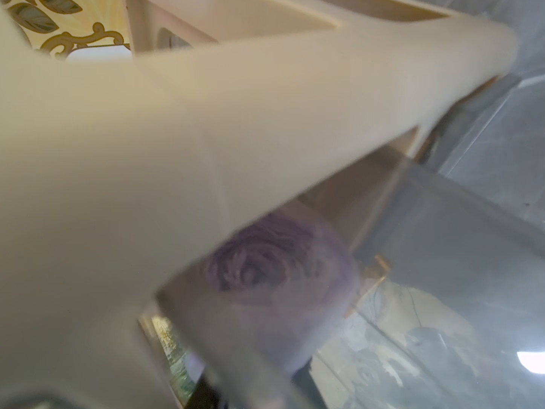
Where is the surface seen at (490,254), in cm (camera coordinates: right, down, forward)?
(11.4, 2.5, 14.6)

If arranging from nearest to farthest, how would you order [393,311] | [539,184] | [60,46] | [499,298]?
[539,184], [499,298], [393,311], [60,46]

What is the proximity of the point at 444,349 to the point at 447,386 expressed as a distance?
0.111 feet

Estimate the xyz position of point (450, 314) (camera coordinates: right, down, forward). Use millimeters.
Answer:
(113, 66, 175)

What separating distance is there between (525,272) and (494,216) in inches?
1.16

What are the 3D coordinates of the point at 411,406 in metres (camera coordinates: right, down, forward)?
(0.120, 0.165, 0.234)

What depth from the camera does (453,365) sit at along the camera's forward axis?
188mm

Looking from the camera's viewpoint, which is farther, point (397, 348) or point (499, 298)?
point (397, 348)

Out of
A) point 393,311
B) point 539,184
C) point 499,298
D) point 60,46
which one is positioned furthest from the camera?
point 60,46

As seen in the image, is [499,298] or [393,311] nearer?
[499,298]

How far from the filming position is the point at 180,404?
0.094m

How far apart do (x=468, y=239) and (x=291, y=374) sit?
13.0 centimetres

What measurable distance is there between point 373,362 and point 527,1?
0.824 feet

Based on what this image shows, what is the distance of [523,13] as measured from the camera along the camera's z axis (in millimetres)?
107

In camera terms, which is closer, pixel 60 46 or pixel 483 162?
pixel 483 162

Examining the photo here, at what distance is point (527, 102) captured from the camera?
115 mm

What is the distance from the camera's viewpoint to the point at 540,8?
4.07 inches

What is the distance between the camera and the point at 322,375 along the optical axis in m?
0.324

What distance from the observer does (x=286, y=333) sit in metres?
0.075

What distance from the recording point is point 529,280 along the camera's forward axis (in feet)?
0.453

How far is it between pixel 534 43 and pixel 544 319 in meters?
0.121

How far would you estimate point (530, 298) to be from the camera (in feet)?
0.462

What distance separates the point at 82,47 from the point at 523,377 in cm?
44.8
